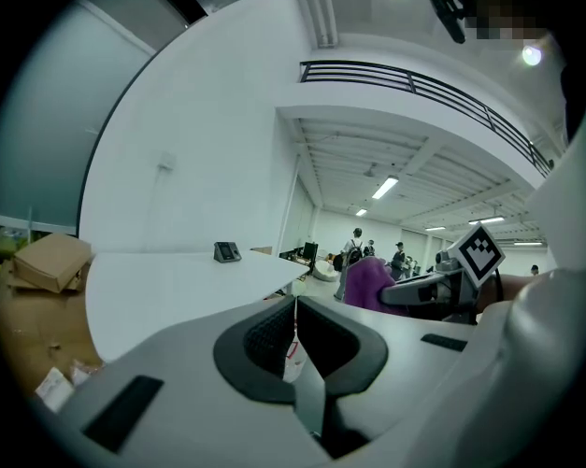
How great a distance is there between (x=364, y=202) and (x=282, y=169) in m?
3.386

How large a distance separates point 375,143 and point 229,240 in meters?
2.456

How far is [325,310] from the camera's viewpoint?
0.085m

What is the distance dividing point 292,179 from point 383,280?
2.479 metres

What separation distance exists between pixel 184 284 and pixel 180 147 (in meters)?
0.753

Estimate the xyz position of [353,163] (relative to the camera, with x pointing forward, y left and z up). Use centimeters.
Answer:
(253.3, -122.7, 143.2)

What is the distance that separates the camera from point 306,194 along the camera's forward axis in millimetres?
4224

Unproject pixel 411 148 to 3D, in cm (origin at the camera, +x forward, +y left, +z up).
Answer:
(155.3, -179.7, 127.9)

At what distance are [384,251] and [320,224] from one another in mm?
2505

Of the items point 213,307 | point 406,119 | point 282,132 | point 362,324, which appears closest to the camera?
point 362,324

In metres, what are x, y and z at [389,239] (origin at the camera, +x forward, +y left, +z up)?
(4.428, -3.399, -0.212)

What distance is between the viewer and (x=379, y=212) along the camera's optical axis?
471.4 cm

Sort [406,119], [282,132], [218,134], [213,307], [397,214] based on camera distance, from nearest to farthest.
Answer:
[213,307] < [218,134] < [406,119] < [282,132] < [397,214]

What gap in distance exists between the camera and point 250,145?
1175 mm

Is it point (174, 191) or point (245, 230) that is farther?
point (245, 230)

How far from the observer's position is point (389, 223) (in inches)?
175.79

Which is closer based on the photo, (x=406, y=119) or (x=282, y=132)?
(x=406, y=119)

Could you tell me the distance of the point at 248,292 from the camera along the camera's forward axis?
0.514 m

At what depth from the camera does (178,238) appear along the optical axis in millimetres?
752

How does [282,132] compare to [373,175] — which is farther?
[373,175]

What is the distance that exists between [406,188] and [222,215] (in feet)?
12.400

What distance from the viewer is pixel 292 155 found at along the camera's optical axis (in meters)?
2.189

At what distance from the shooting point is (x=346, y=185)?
366.4 cm
